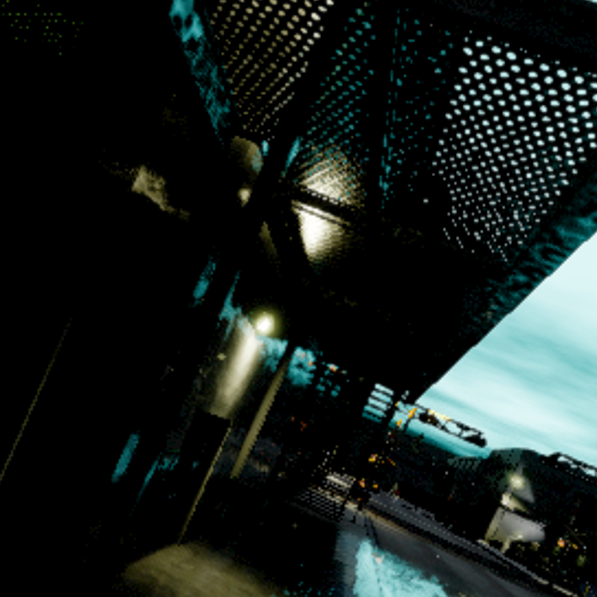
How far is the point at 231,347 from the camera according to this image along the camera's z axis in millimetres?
9912

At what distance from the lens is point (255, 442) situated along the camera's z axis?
14.3 metres

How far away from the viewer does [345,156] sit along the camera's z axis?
21.4 ft

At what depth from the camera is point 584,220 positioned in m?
4.87

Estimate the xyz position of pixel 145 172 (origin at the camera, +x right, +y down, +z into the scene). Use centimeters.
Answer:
(-144, -110, 687)

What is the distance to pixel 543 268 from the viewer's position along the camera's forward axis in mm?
5937

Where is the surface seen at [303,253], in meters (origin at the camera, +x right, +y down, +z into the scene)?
(0.07, -0.53, 10.21)

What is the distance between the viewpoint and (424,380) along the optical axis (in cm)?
1390

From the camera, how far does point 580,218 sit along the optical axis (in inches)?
191

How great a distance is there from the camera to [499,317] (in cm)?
772

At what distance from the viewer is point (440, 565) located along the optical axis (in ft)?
110
